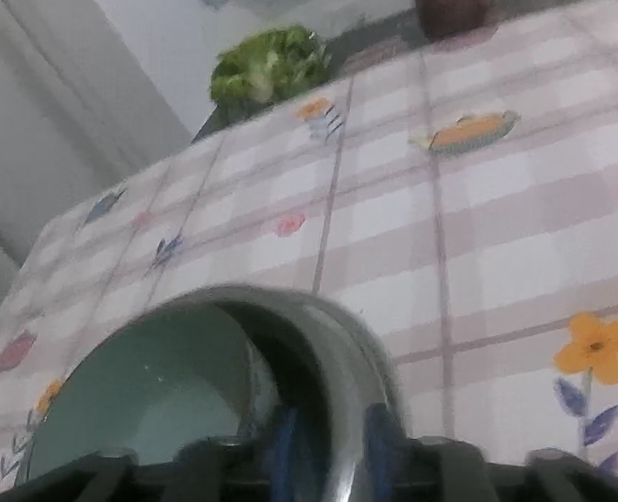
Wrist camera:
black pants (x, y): No black pants in view
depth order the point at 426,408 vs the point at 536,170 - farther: The point at 536,170
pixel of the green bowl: 151,400
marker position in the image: Not found
